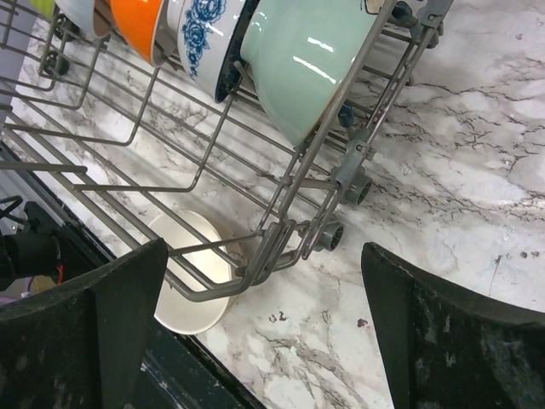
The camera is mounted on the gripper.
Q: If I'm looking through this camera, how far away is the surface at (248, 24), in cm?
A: 21.2cm
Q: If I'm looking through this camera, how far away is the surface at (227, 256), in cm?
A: 24.9cm
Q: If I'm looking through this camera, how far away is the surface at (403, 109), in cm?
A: 28.3cm
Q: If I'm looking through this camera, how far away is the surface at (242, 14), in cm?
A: 20.5cm
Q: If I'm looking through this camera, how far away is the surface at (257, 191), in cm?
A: 34.7cm
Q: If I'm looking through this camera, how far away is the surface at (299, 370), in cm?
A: 32.7cm
